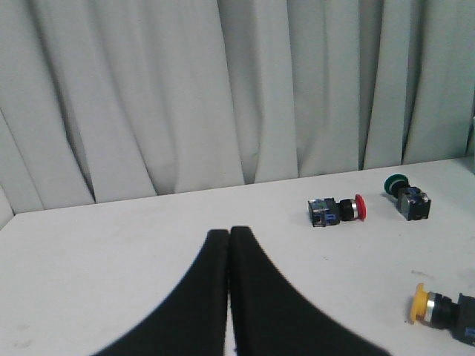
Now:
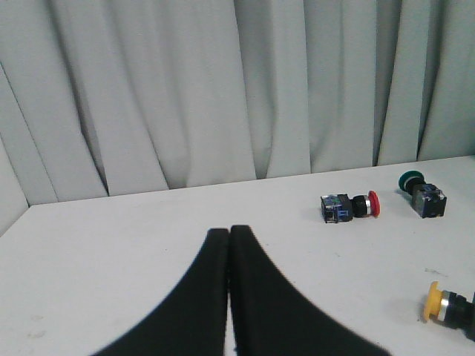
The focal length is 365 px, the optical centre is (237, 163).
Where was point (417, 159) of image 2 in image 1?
[402, 163]
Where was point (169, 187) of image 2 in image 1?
[157, 193]
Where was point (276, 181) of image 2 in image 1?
[264, 186]
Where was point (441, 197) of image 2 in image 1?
[426, 200]
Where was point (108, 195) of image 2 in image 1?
[95, 202]
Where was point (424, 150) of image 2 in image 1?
[408, 153]
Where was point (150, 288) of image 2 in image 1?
[138, 297]
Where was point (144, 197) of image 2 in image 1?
[131, 204]
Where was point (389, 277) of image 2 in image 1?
[376, 279]
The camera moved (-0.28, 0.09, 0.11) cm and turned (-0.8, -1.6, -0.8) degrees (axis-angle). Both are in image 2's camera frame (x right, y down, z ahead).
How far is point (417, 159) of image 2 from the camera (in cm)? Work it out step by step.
Same point in image 1: (402, 163)
Lens distortion: small
With the camera's turn undone = (402, 163) rotated by (0.8, 1.6, 0.8) degrees = (414, 160)
Parallax in x = 414 − 417 = -3 px, too small to triangulate
Estimated depth ≈ 66.7 cm
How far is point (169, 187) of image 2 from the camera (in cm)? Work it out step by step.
Same point in image 1: (157, 193)
Lens distortion: small
With the camera's turn undone = (157, 193) rotated by (0.8, 1.6, 0.8) degrees = (167, 187)
Parallax in x = 167 − 169 = -2 px, too small to triangulate
Estimated depth ≈ 66.1 cm
